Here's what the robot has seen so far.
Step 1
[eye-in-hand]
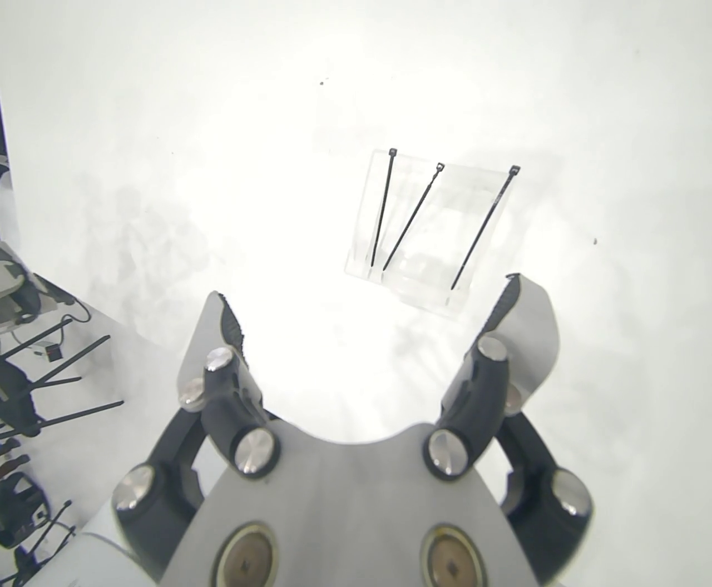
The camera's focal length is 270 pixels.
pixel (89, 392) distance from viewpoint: 204.0cm
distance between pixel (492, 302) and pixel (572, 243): 6.7cm
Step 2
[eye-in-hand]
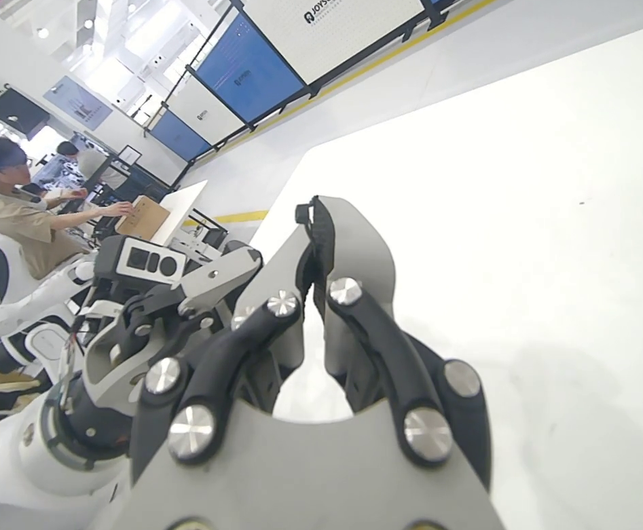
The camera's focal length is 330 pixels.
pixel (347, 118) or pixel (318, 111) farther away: pixel (318, 111)
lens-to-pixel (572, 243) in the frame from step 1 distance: 18.0cm
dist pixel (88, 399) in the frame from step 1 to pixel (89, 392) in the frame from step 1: 11.2cm
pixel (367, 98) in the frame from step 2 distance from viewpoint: 204.3cm
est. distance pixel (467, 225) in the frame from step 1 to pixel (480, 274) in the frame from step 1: 4.1cm
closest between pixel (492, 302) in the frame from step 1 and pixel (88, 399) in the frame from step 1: pixel (492, 302) in the frame from step 1
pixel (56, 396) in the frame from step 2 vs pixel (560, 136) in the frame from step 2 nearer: pixel (56, 396) in the frame from step 2
